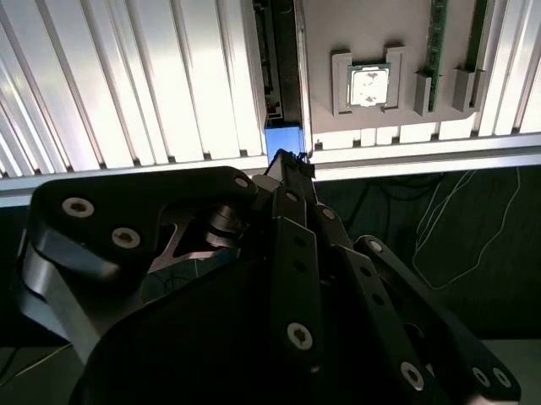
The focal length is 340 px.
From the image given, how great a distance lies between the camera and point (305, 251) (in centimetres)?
9.3

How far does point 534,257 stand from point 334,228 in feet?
5.822

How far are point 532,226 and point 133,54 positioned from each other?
163.4 centimetres

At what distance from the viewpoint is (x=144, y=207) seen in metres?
0.083

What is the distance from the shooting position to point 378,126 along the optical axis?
1.085ft

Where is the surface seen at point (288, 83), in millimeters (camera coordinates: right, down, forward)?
(10, -60, 172)

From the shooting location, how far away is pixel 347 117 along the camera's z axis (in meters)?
0.326

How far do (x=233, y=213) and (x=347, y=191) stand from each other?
3.982 ft

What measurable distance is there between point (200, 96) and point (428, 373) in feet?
1.018

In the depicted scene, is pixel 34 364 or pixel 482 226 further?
pixel 34 364

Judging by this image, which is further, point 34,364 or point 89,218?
point 34,364

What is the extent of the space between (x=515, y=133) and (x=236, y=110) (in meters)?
0.285

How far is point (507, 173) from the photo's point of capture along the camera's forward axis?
1.256 meters

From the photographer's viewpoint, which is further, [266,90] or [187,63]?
[187,63]

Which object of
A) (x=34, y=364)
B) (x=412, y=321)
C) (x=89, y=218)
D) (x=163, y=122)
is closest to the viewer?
(x=89, y=218)

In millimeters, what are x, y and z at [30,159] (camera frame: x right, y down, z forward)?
(-266, -46, 368)

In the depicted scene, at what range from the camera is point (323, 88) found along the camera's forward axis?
1.028 ft

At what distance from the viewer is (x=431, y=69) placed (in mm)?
287

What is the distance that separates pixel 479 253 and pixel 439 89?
56.12 inches

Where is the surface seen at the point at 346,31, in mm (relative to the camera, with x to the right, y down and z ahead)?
(67, -148, 289)

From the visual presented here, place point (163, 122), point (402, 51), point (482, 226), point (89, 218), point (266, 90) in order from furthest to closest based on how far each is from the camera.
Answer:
1. point (482, 226)
2. point (163, 122)
3. point (402, 51)
4. point (266, 90)
5. point (89, 218)

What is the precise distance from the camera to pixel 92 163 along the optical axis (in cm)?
36.7

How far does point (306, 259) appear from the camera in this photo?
8.9 cm
